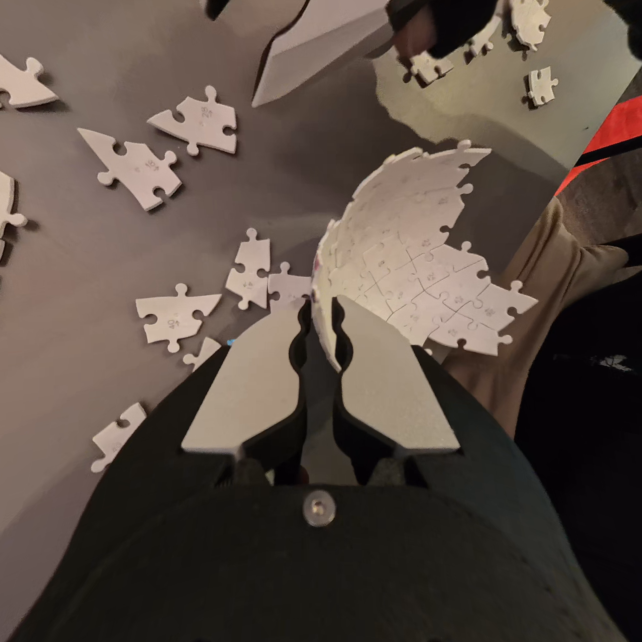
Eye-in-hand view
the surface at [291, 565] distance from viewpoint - 4.2 cm
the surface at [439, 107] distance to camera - 20.0 cm
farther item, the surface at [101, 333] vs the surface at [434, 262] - the surface at [434, 262]
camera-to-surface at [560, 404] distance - 24.3 cm
